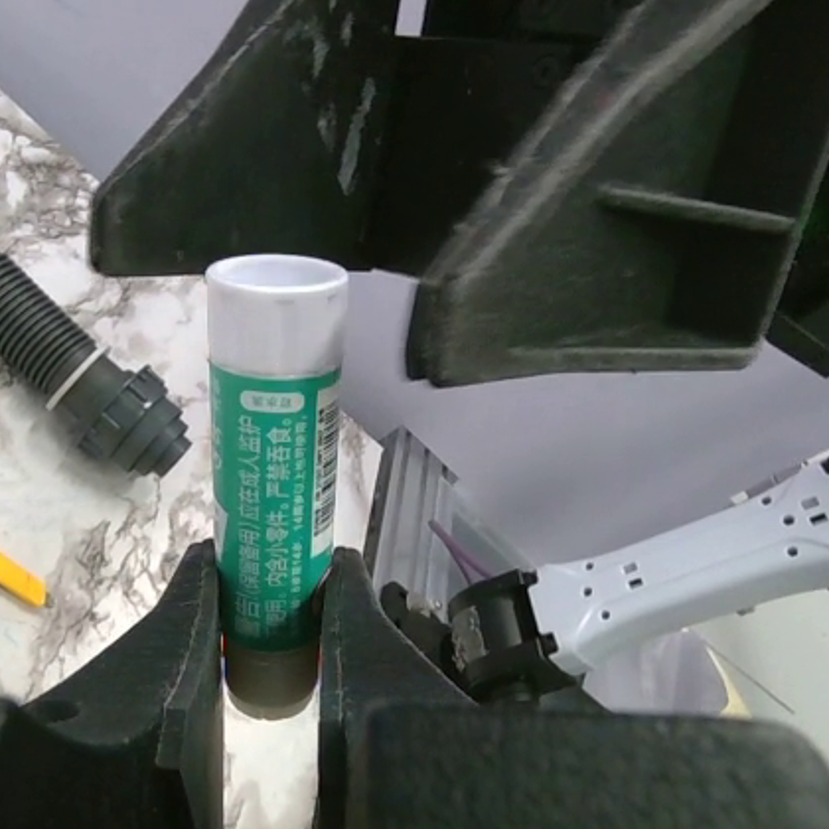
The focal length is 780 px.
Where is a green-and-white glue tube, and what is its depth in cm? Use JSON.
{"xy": [277, 304], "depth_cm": 10.0}
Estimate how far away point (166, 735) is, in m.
0.067
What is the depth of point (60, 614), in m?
0.431
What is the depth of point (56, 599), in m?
0.434
